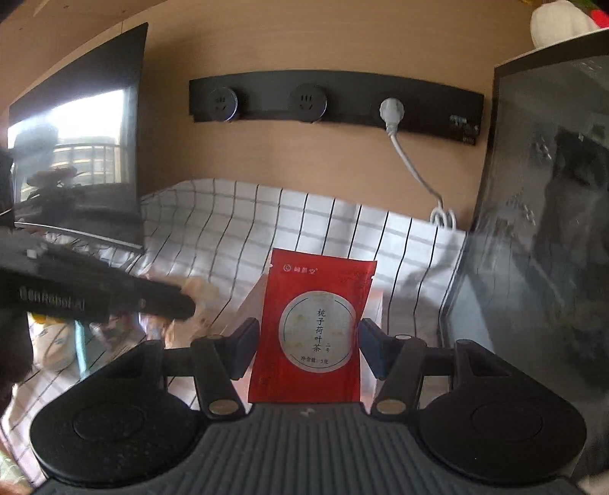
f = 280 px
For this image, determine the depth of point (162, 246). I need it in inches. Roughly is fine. 21 inches.
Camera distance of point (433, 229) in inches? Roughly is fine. 16 inches.
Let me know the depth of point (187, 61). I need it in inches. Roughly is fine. 17 inches.
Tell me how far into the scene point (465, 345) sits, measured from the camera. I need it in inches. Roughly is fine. 3 inches.
